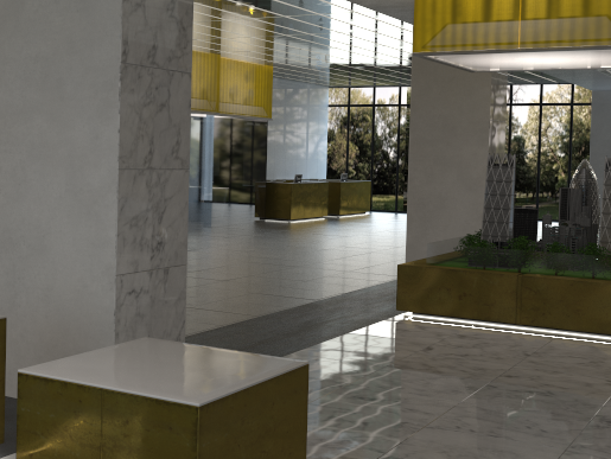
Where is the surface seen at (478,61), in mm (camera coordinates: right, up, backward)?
(2723, 2760, -17514)

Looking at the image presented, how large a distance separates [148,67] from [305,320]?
281 inches

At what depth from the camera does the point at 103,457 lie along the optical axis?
19.3ft

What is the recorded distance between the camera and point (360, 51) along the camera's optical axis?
3326 centimetres

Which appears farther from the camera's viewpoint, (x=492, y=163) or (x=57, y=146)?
(x=492, y=163)

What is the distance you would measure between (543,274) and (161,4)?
28.6 ft

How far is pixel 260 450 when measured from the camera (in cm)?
639

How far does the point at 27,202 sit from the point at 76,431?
433 centimetres

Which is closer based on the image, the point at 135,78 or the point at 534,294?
the point at 135,78

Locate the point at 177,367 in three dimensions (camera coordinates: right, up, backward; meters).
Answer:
(-0.82, -0.89, -6.54)

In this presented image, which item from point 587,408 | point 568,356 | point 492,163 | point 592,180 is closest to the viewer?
point 587,408

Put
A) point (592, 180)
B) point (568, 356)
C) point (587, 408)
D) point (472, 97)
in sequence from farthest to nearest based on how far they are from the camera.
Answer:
point (472, 97)
point (592, 180)
point (568, 356)
point (587, 408)

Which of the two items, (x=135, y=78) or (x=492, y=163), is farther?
(x=492, y=163)

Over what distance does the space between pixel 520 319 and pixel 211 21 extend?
12704 mm

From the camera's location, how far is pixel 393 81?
46026 millimetres

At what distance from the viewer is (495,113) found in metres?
22.4

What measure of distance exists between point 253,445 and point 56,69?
481 cm

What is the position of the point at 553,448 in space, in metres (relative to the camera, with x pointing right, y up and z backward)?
(2.09, -1.92, -9.79)

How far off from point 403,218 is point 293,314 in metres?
28.6

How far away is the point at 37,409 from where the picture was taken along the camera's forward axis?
19.9 ft

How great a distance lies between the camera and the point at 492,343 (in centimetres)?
1513

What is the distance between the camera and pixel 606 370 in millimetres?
13683

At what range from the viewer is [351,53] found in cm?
3402
